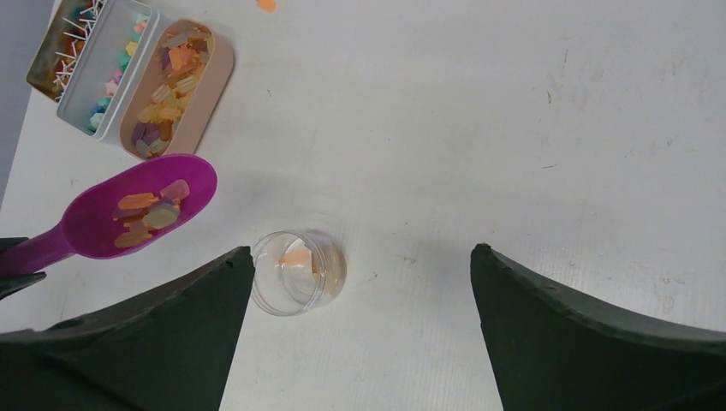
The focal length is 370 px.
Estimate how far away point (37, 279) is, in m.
0.293
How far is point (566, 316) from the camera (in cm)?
7.8
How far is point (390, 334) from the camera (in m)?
0.371
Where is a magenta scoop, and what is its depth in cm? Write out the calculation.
Pixel: (84, 235)
Endpoints: (90, 188), (123, 255)
Size in pixels = sqrt((123 - 90)**2 + (255 - 188)**2) = 75 px
Actual size ~ 5.8 cm
Depth = focal length * actual size / size in pixels = 370 * 5.8 / 75 = 28.6 cm
